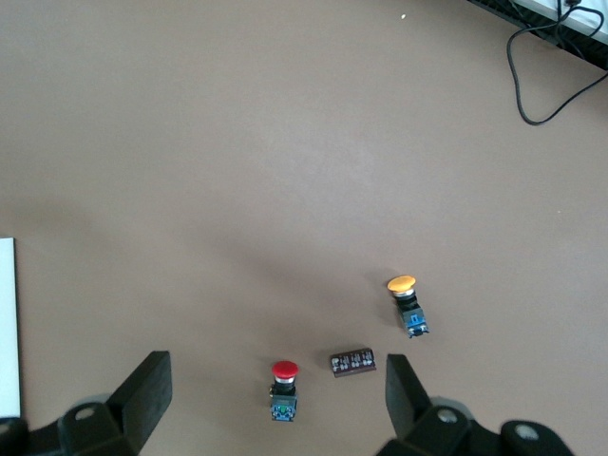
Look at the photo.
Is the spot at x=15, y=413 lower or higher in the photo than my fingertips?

lower

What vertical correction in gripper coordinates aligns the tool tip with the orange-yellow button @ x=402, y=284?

5.5cm down

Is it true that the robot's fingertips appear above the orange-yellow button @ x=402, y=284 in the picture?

no

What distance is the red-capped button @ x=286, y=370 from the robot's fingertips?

39.4cm

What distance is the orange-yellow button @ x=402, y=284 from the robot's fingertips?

36.8cm

